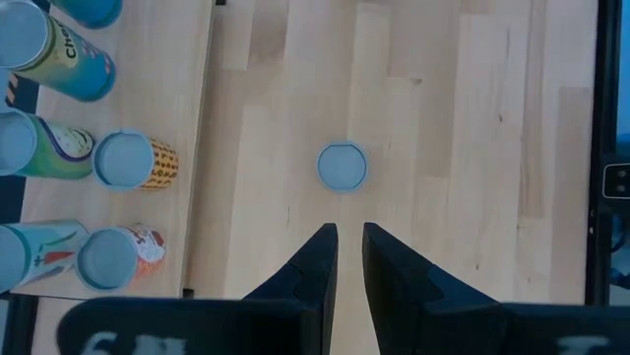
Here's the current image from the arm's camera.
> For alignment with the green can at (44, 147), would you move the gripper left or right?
left
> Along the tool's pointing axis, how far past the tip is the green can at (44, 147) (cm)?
approx. 20.2 cm
